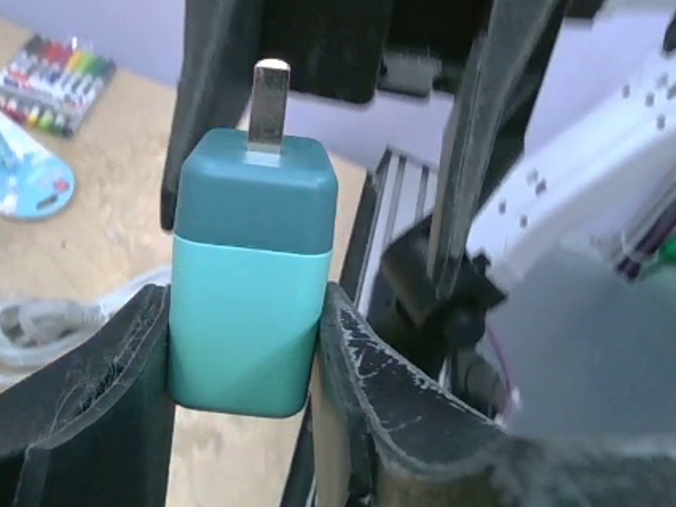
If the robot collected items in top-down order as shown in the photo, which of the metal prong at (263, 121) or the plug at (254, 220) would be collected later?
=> the plug
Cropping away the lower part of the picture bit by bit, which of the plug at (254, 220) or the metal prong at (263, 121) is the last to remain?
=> the metal prong
